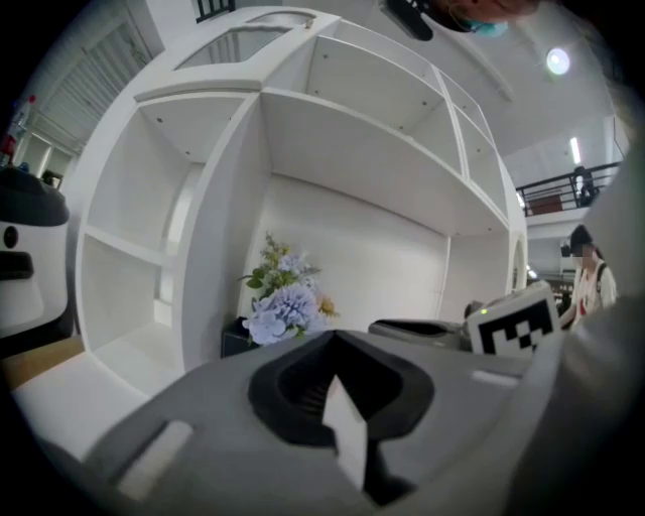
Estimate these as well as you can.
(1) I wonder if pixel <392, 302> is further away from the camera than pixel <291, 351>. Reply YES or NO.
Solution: YES.
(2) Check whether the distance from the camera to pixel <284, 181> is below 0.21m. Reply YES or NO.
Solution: NO.
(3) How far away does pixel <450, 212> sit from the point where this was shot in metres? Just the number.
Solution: 0.376
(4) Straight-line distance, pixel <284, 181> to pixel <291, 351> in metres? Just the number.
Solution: 0.454
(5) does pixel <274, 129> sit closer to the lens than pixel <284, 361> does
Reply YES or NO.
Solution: NO.
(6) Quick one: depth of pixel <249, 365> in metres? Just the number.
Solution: 0.060
